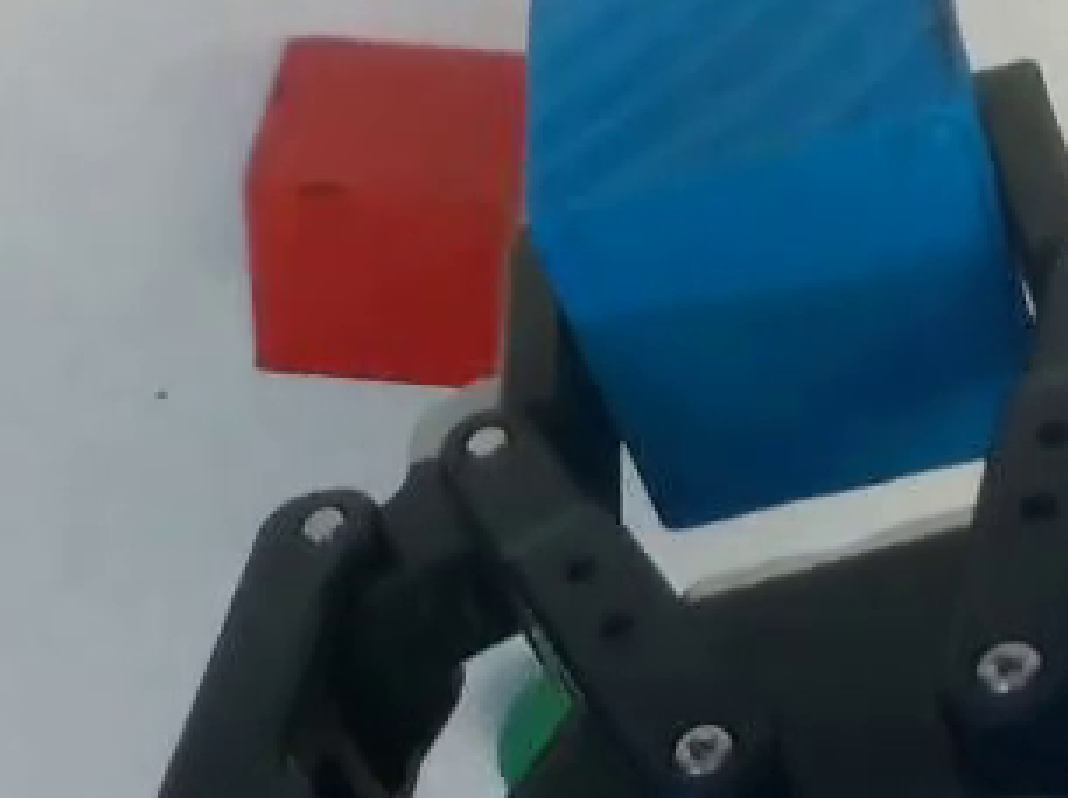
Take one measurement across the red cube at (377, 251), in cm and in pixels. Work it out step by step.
True span ~ 6.7 cm
Edge pixels: (368, 378), (394, 43)
Apparent span = sqrt((394 - 368)**2 + (378 - 43)**2) = 336 px
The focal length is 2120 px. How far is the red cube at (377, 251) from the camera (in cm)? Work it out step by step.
Distance from the camera = focal length * true span / apparent span = 2120 * 6.7 / 336 = 42.3 cm
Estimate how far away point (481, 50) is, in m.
0.428
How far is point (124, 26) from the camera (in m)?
0.432
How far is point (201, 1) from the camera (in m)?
0.427
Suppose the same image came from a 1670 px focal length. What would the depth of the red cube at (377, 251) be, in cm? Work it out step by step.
Distance from the camera = focal length * true span / apparent span = 1670 * 6.7 / 336 = 33.3 cm
